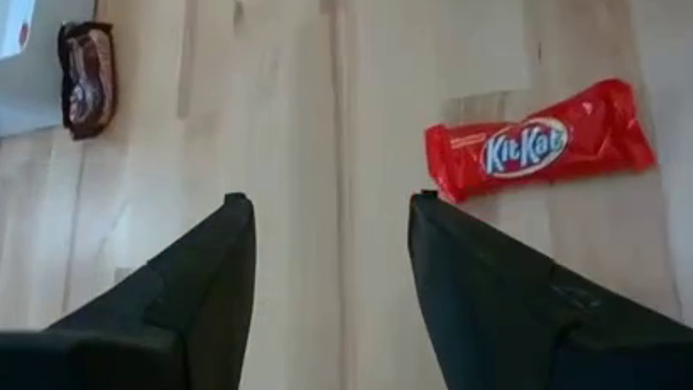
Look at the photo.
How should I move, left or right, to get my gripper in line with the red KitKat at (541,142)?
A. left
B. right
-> B
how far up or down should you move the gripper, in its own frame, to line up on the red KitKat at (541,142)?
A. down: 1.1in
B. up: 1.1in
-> A
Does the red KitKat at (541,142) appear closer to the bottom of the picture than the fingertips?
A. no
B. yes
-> A
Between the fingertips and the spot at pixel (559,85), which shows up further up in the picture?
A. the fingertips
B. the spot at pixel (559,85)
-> B
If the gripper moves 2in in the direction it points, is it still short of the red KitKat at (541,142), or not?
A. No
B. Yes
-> B
